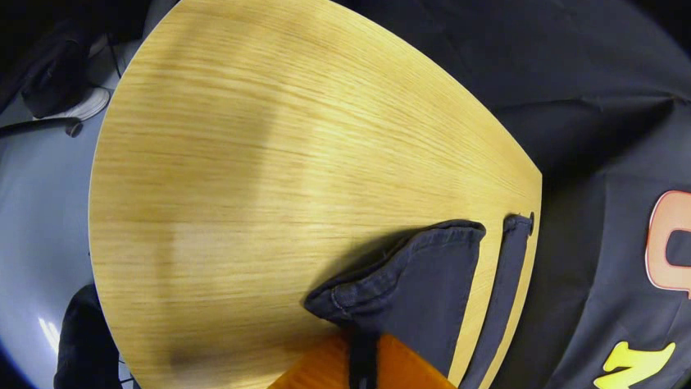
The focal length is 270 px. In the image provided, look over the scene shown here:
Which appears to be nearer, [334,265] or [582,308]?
[334,265]

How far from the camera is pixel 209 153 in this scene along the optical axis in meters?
0.090

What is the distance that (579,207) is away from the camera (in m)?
0.451

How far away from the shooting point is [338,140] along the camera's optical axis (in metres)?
0.129

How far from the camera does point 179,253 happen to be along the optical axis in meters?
0.082

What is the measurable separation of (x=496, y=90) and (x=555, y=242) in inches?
18.67

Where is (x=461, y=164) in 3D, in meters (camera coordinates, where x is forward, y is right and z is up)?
(0.212, 0.101, 0.032)

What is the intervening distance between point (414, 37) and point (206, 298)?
73.0 cm

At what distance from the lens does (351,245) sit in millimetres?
135

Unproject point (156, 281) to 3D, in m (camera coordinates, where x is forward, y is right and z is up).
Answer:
(0.074, -0.072, -0.033)

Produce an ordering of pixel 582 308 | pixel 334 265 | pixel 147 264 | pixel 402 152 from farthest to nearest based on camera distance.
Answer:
pixel 582 308
pixel 402 152
pixel 334 265
pixel 147 264

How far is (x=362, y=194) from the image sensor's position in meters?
0.139

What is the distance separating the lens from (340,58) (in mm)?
128

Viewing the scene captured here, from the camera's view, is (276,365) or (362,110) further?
(362,110)

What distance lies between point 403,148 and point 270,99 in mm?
90

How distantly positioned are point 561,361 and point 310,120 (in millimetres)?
816

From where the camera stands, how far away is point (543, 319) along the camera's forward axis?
0.458 metres

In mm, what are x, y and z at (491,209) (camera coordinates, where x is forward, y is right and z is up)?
(264, 165, -15)

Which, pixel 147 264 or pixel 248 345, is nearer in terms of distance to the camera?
pixel 147 264

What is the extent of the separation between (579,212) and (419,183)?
0.590 m

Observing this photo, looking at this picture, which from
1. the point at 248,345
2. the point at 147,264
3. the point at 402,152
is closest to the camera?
the point at 147,264

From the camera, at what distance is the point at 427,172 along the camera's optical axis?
0.584 feet

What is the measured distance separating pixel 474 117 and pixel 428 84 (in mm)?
85
